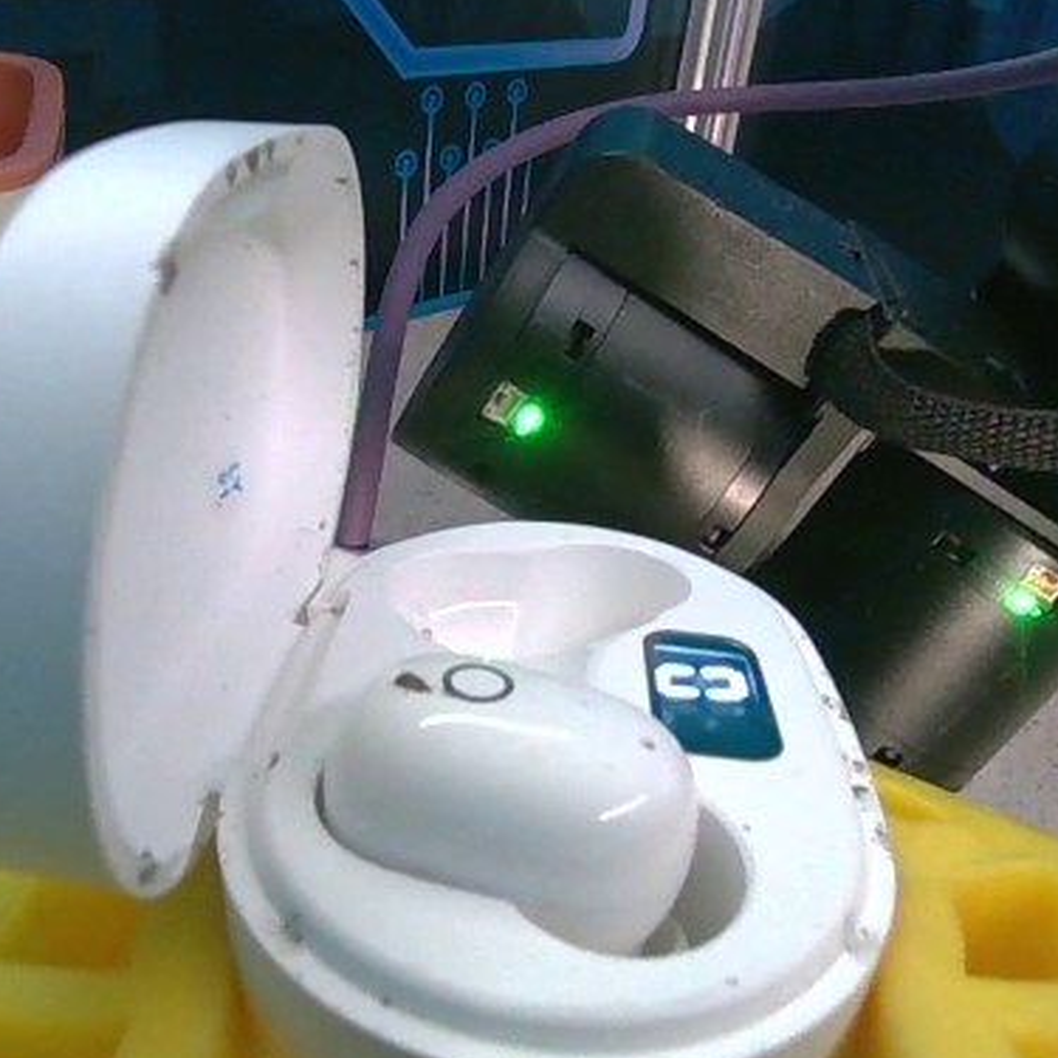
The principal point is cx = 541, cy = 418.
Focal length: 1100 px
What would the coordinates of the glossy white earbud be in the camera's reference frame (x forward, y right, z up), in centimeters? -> (5.5, -0.2, -1.8)
